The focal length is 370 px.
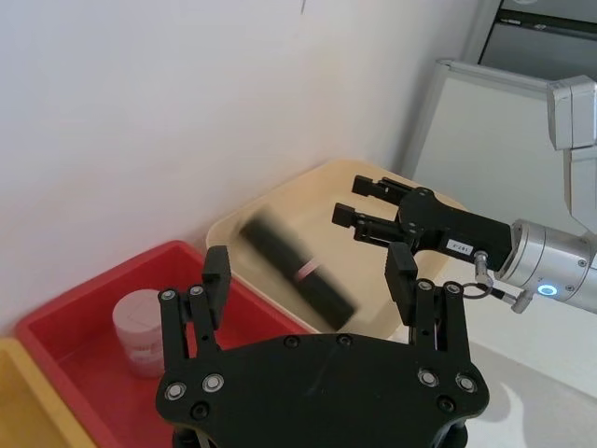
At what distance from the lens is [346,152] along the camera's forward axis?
30.11 inches

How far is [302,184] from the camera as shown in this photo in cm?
62.8

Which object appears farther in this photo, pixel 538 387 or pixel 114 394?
pixel 538 387

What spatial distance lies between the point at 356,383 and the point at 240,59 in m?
0.401

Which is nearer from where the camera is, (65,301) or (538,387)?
(65,301)

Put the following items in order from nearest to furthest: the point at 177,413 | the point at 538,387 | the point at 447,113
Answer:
the point at 177,413 → the point at 538,387 → the point at 447,113

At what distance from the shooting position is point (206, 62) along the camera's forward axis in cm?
38.2

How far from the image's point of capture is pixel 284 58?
0.481 metres

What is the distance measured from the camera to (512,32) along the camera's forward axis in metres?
0.973

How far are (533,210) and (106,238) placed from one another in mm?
832

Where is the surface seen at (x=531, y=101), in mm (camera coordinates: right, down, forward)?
(464, -246, 721)

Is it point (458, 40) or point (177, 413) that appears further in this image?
point (458, 40)

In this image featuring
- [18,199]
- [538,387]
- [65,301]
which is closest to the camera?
[18,199]

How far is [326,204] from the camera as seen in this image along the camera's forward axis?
0.694 meters

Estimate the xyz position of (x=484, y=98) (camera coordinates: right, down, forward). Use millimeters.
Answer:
(397, -270, 774)

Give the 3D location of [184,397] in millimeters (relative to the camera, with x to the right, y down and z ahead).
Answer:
(-32, 49, 103)

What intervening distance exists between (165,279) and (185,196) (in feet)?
0.340

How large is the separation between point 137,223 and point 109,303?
0.298 ft

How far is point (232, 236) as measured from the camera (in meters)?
0.512

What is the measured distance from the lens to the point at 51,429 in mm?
324

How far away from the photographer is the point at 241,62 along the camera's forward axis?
16.65 inches

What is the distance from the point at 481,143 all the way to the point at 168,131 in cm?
70.2

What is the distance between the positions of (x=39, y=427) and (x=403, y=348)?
14.30 inches
